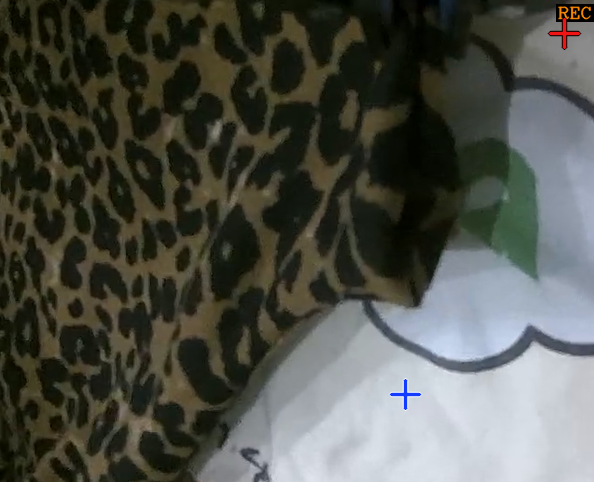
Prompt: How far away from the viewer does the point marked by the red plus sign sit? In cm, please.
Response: 13.7

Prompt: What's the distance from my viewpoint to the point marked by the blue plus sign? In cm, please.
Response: 18.4

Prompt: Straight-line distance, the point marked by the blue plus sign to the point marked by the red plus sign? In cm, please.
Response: 11.0

